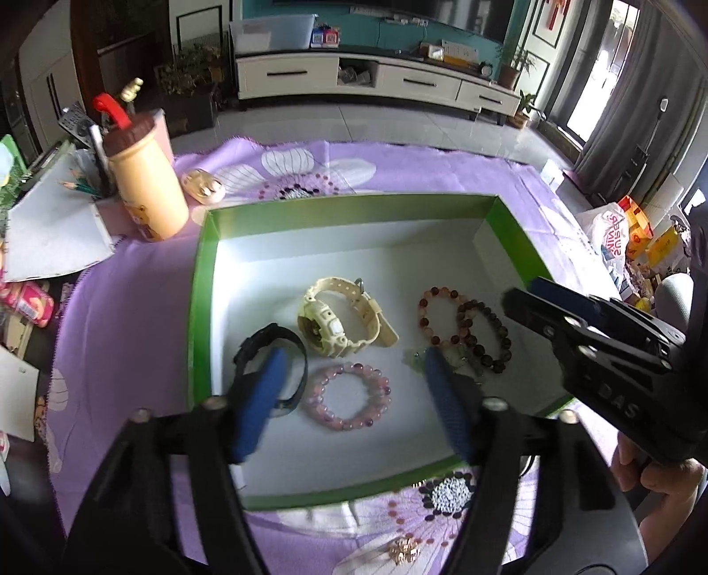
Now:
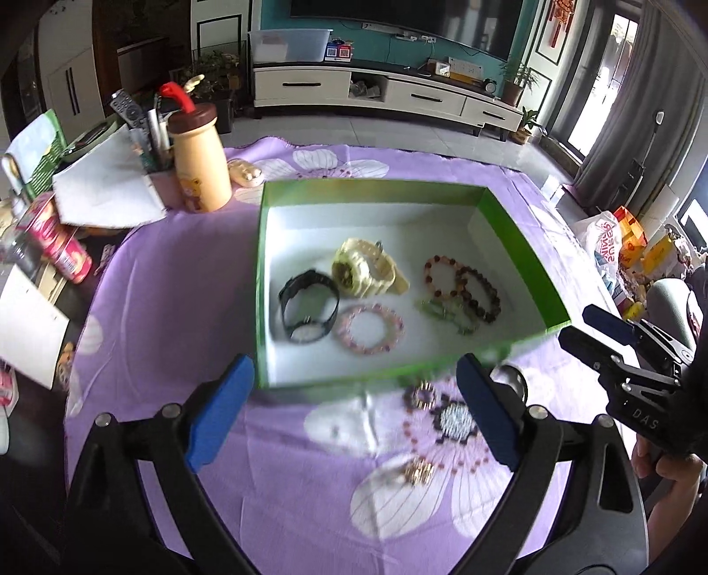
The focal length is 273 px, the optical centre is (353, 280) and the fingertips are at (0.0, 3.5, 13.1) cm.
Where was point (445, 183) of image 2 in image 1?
[446, 193]
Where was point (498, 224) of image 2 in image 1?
[509, 238]
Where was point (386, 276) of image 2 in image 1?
[369, 325]
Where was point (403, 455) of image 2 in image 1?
[388, 535]
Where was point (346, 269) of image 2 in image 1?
[314, 326]
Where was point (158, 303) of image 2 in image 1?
[112, 360]
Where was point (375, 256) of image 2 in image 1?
[354, 296]
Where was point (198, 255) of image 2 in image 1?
[149, 299]
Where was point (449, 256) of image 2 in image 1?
[450, 287]
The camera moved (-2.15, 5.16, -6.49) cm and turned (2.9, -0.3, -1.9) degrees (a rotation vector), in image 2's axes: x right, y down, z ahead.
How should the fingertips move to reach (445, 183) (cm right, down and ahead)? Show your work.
Same point in image 1: (446, 193)
Lens distortion: too large to triangulate
Depth by eye ≈ 29.8 cm
Right of the camera ≈ 11.0 cm
Down from the camera ≈ -11.5 cm
Offset = (right, down, depth) - fingertips = (11.0, -11.5, 29.8) - (0.0, 3.5, 13.1) = (11.0, -15.0, 16.7) cm
Would closing now pinch that exact spot? no
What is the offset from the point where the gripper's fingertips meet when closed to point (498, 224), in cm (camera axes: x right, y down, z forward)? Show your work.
Same point in image 1: (509, 238)
Lens distortion: too large to triangulate
Depth by eye ≈ 29.8 cm
Right of the camera ≈ 17.9 cm
Down from the camera ≈ -7.0 cm
Offset = (right, down, depth) - fingertips = (17.9, -7.0, 29.8) - (0.0, 3.5, 13.1) = (17.9, -10.5, 16.7) cm
Would closing now pinch that exact spot? no
